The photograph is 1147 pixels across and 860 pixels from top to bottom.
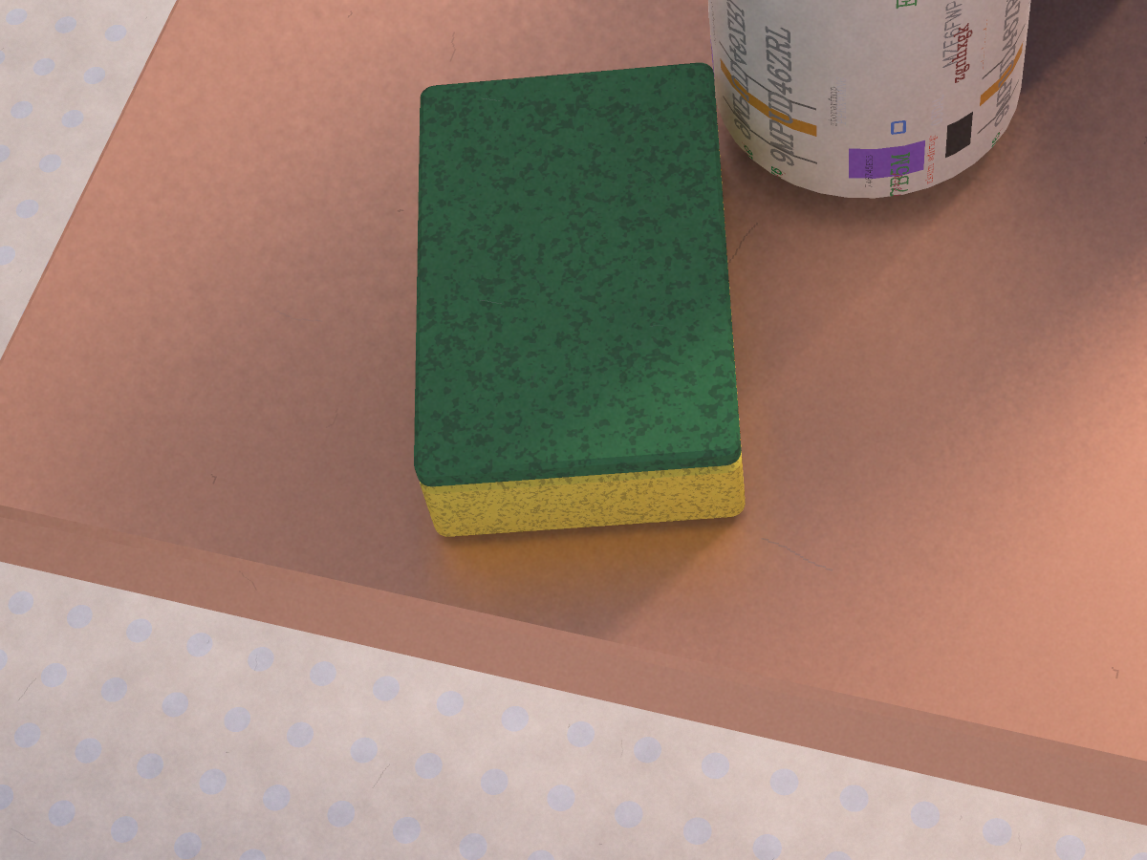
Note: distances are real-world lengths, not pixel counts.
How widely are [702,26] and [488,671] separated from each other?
0.552 ft

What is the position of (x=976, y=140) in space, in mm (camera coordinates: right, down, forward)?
(90, -65, 485)

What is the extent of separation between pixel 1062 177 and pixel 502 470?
15.3 centimetres

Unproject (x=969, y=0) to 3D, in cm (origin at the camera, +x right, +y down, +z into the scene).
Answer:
(8.1, -8.7, 44.1)

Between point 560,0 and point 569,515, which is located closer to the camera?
point 569,515

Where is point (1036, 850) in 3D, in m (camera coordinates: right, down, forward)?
(0.280, 0.255, 1.310)

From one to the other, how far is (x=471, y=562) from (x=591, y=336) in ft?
0.179

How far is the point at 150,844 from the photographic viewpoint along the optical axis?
4.503ft

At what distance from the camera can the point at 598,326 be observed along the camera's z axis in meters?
0.453

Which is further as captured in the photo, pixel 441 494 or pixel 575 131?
pixel 575 131

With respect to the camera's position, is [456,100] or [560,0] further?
[560,0]

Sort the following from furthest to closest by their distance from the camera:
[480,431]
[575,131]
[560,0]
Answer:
[560,0] → [575,131] → [480,431]

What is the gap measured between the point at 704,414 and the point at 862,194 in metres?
0.081

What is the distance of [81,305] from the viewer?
50.6 centimetres

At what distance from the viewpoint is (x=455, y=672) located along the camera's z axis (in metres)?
1.411

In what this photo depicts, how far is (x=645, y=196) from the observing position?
469 millimetres

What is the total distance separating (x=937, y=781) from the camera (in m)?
1.339

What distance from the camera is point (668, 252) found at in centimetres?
46.1

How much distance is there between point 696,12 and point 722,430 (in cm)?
14.0

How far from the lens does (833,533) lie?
455mm

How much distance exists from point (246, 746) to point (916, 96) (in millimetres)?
1019

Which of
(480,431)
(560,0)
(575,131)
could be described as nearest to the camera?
(480,431)

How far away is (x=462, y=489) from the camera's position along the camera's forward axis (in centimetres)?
44.5
